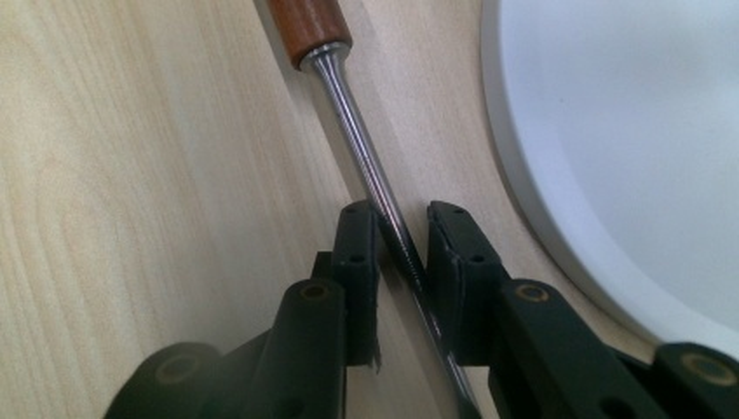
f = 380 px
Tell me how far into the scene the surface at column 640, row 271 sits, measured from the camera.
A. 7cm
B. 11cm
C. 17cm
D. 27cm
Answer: B. 11cm
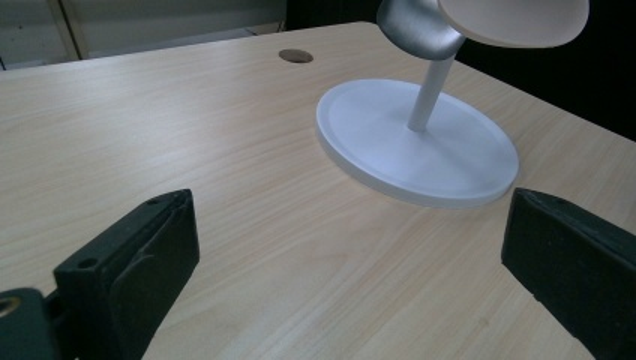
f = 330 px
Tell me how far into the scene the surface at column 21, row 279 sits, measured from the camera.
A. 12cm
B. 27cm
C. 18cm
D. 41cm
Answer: C. 18cm
